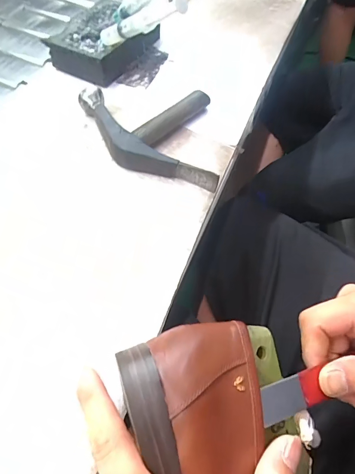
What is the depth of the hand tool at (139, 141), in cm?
34.0
